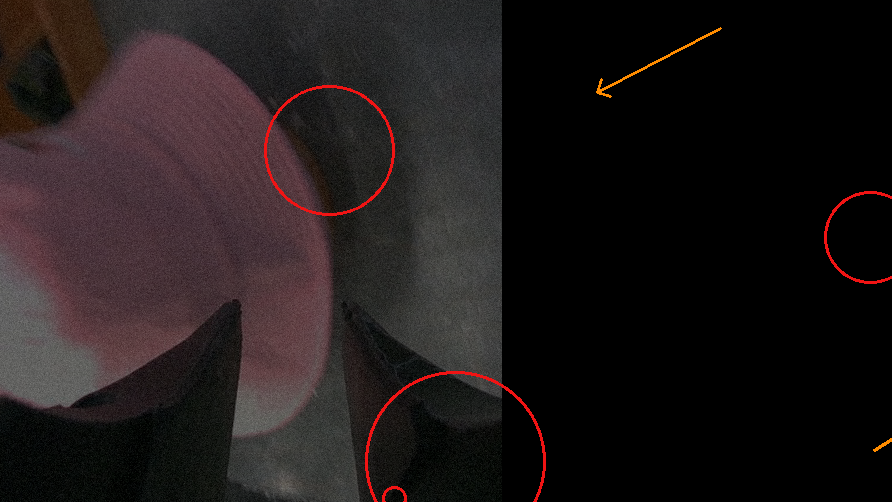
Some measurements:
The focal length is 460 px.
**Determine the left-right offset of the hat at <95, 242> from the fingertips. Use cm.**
8.4 centimetres left

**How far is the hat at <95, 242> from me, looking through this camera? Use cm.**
19.8 centimetres

